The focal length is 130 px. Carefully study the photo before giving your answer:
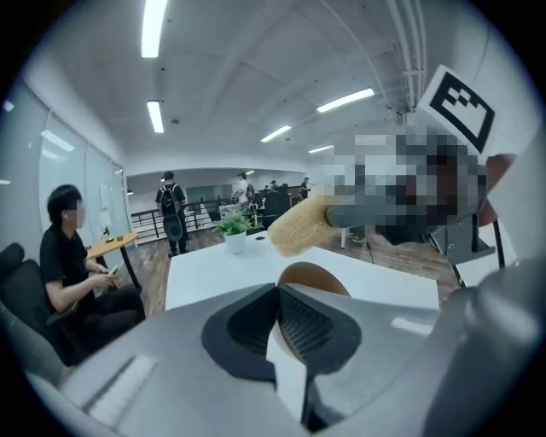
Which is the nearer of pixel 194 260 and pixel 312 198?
pixel 312 198

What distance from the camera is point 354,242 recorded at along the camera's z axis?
221.2 centimetres

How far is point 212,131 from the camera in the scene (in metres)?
3.20

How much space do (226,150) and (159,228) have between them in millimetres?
3200

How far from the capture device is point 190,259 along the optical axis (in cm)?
52.3

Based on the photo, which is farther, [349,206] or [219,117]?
[219,117]

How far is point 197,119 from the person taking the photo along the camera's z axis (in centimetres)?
271.5

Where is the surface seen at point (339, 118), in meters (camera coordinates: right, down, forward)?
(1.968, -3.082, 3.030)

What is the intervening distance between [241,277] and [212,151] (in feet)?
13.90

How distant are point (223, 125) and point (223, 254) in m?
4.16

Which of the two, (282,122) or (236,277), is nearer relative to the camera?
(236,277)

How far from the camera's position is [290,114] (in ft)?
10.08

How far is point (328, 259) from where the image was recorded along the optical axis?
0.45m

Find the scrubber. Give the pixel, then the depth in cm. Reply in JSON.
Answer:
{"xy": [299, 226], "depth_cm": 14.5}

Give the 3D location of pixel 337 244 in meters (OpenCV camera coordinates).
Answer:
(1.162, 0.447, 2.225)

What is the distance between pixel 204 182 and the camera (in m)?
3.91

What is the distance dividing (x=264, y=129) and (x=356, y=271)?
454.3 cm

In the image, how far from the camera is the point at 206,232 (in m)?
3.64
